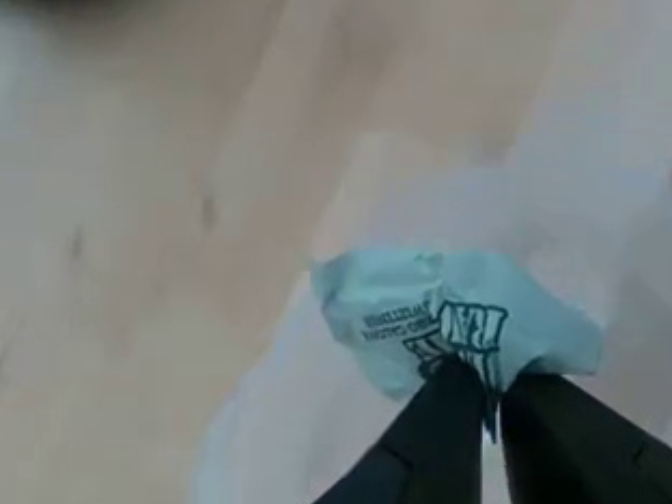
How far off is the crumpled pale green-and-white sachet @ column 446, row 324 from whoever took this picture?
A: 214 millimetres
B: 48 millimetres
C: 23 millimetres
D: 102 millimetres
D
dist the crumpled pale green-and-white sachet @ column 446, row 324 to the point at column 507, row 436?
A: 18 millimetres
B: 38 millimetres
A
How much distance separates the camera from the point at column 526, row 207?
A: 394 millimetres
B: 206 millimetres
B
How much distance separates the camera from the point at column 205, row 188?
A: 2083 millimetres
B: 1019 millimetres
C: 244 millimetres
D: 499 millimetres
C
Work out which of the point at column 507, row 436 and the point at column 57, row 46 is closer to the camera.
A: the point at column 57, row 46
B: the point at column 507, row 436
B
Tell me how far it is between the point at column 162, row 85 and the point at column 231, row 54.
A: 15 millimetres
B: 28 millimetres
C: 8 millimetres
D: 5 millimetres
B
